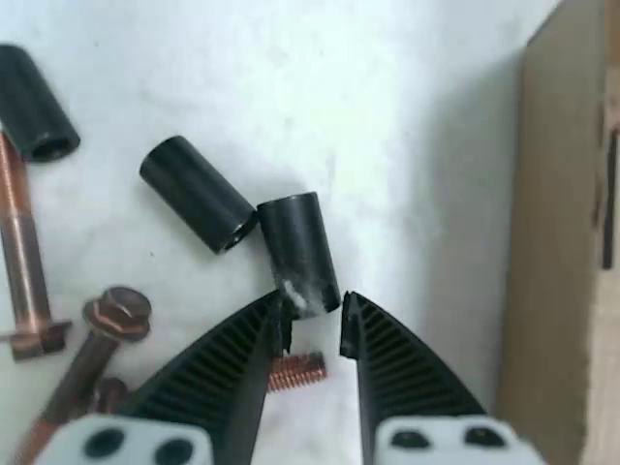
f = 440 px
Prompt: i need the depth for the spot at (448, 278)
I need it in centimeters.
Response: Around 17.0 cm.

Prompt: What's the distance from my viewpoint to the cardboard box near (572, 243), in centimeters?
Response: Around 12.6 cm.

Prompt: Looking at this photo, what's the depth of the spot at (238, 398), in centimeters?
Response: Around 9.4 cm.

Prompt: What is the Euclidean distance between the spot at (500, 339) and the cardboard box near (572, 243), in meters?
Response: Around 0.060 m.

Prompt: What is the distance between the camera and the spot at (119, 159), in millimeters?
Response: Around 162 mm.

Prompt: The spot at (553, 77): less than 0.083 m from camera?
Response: Nope.

